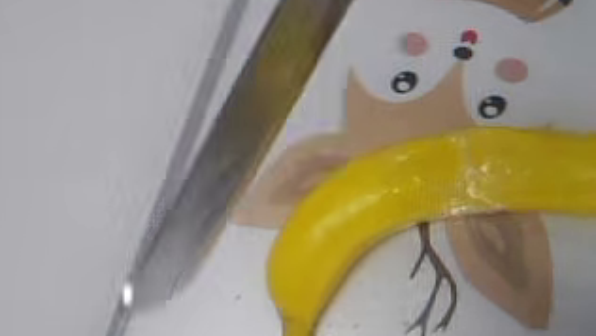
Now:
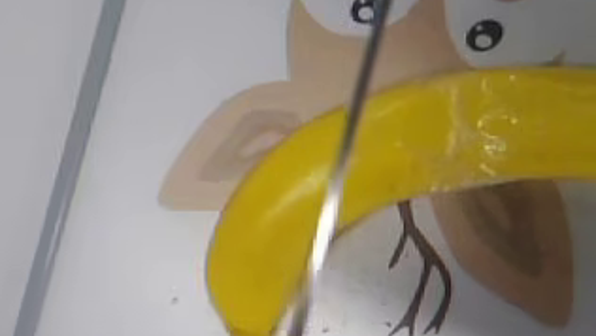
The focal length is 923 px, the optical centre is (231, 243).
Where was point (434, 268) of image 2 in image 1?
[444, 280]
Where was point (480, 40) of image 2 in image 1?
[488, 110]
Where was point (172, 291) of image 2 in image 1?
[239, 289]
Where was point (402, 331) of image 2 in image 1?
[417, 328]
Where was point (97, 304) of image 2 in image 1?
[179, 297]
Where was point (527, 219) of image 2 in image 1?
[518, 247]
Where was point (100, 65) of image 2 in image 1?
[198, 114]
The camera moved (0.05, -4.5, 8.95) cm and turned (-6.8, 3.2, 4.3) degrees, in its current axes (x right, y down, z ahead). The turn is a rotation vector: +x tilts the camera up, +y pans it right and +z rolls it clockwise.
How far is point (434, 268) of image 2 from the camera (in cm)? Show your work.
Same point in image 1: (444, 280)
Lens distortion: small
Without the rotation = (444, 280) rotated by (6.8, -3.2, -4.3) degrees = (389, 157)
Parallax in y = 157 - 268 = -111 px
Pixels from centre = 157 - 243 = -86 px
Depth = (focal length · move down - pixels from centre · move ahead) / parallax = (923 · (-4.5) - (-86) · 8.95) / (-111) = (-4153.5 - (-769.7)) / (-111) = -3383.8 / (-111) = 30.5 cm
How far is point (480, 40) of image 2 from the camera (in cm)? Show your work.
Same point in image 1: (488, 110)
Lens distortion: small
Without the rotation = (488, 110) rotated by (6.8, -3.2, -4.3) degrees = (424, -19)
Parallax in y = -19 - 40 = -59 px
Pixels from centre = -19 - 243 = -262 px
Depth = (focal length · move down - pixels from centre · move ahead) / parallax = (923 · (-4.5) - (-262) · 8.95) / (-59) = (-4153.5 - (-2344.9)) / (-59) = -1808.6 / (-59) = 30.7 cm
